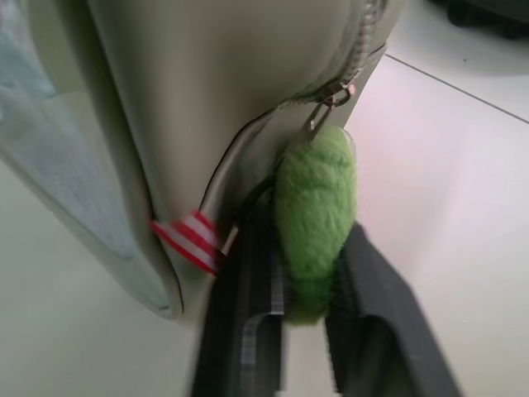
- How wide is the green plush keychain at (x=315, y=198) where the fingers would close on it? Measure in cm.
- 1.6 centimetres
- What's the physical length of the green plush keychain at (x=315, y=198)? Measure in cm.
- 4.1 centimetres
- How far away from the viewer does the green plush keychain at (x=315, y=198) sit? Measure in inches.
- 2.7 inches
